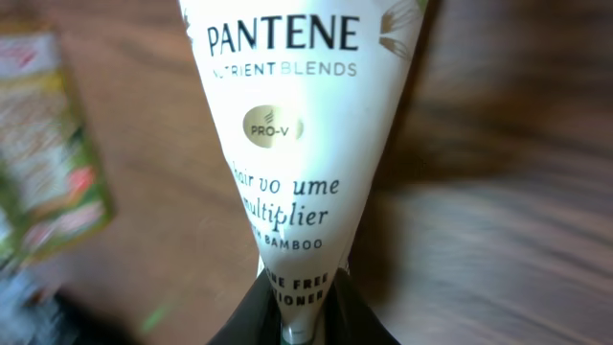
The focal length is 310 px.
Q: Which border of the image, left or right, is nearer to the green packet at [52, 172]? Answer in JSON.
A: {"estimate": "left"}
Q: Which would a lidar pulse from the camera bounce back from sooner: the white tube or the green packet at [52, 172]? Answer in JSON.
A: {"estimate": "the white tube"}
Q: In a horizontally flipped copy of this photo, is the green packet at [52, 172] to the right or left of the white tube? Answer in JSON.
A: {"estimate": "right"}
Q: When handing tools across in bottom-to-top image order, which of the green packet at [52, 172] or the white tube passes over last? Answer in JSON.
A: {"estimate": "the white tube"}
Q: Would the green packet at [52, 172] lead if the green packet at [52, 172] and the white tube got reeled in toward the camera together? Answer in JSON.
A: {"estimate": "no"}
